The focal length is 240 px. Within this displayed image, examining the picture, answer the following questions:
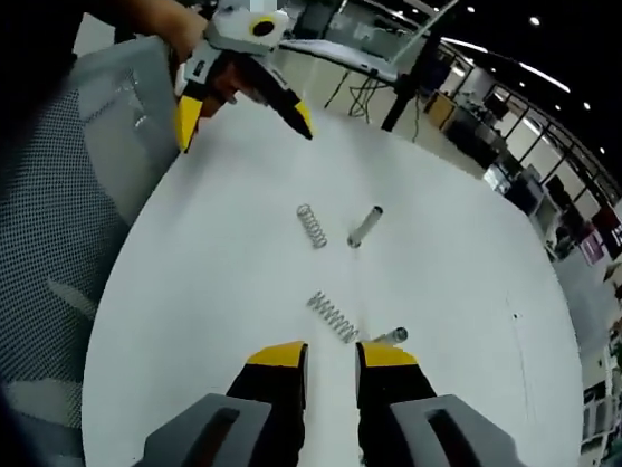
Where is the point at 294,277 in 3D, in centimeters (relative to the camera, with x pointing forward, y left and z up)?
(21.5, 1.6, -4.0)

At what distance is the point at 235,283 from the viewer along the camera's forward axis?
19.3cm

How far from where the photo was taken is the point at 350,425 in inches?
5.64

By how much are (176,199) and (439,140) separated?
471.9cm

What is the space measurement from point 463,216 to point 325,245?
361 millimetres

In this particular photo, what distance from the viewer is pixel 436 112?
4.252 meters

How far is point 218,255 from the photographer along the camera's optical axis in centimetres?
20.3

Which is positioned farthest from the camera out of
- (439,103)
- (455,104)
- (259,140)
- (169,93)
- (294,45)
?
(439,103)

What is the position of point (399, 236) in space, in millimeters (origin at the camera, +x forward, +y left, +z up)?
(305, -119, -3)

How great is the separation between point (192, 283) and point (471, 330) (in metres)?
0.333

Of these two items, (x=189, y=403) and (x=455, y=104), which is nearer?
(x=189, y=403)

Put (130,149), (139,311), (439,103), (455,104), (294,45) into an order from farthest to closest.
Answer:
1. (439,103)
2. (455,104)
3. (294,45)
4. (130,149)
5. (139,311)

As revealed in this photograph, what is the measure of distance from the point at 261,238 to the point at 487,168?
5608mm

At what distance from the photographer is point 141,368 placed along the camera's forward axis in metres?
0.120

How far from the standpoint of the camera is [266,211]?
25.4cm

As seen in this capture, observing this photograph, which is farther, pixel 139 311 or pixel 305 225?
pixel 305 225

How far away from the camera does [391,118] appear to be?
626mm

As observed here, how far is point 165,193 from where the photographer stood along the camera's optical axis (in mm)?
222

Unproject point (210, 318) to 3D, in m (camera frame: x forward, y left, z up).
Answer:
(0.166, 0.080, -0.066)

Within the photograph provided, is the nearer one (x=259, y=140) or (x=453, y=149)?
(x=259, y=140)

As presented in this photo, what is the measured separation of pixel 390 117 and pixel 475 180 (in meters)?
0.353

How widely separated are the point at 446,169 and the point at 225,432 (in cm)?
69.5

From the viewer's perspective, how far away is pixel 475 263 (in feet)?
1.111
